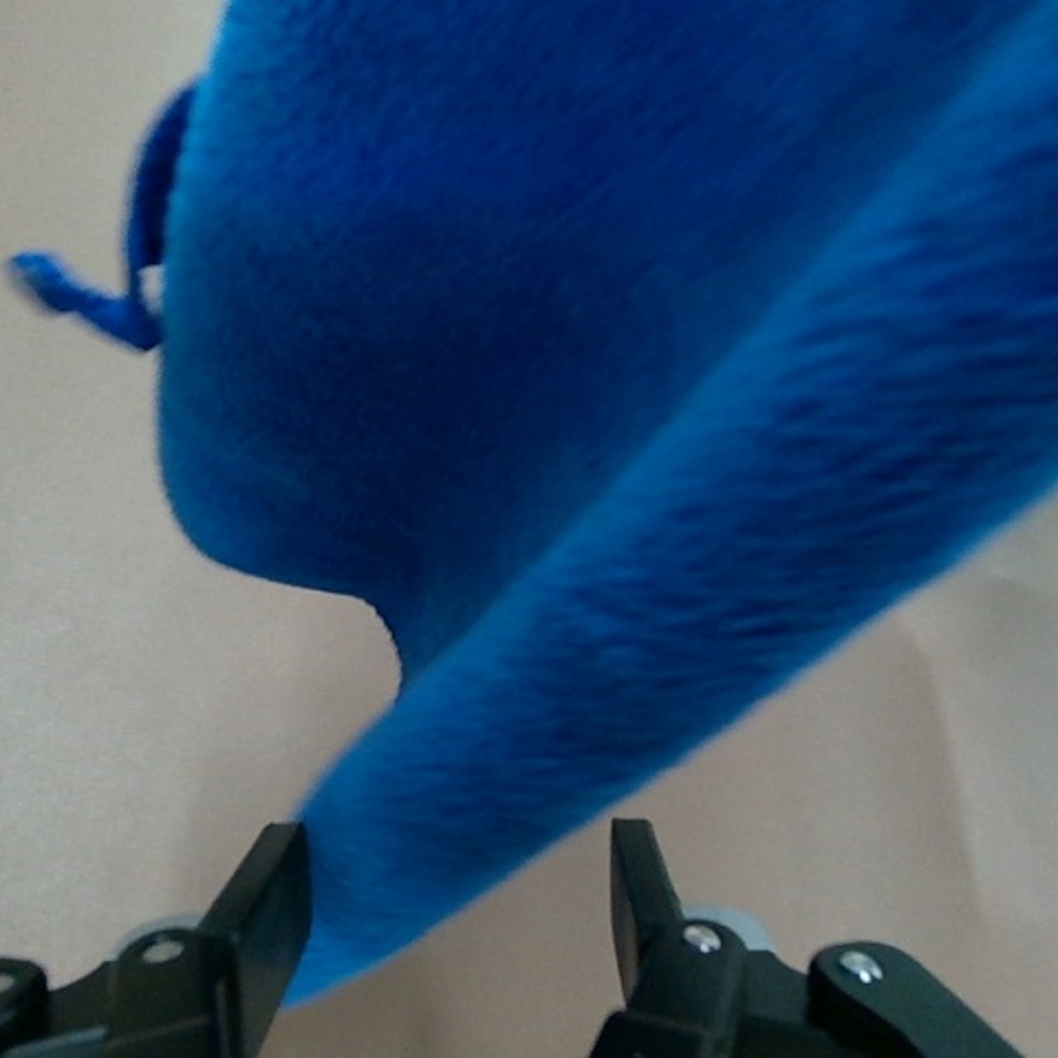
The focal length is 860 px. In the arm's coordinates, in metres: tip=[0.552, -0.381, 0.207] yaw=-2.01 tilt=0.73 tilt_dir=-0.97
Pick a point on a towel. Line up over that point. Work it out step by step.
Towel: pixel (684, 422)
Where the gripper would land: (460, 861)
Gap right in the image ~ -0.011 m, ignoring height (the point only appears right of the landing spot because of the viewpoint)
Gap up in the image ~ 0.030 m
Image right, in the arm's axes = (cos(yaw), sin(yaw)) = (cos(-2.01), sin(-2.01)) = (-0.425, -0.905)
Image up, in the arm's axes = (-sin(yaw), cos(yaw)) = (0.905, -0.425)
Move = gap right * image right + gap up * image up = -0.011 * (-0.425, -0.905) + 0.030 * (0.905, -0.425) = (0.032, -0.003) m
Target = tip + move = (0.552, -0.381) + (0.032, -0.003) = (0.584, -0.384) m
Length of the move = sqrt(0.032**2 + (-0.003)**2) = 0.032 m
Lined up before the move (within 0.02 m)? 0.032 >= 0.02, so no
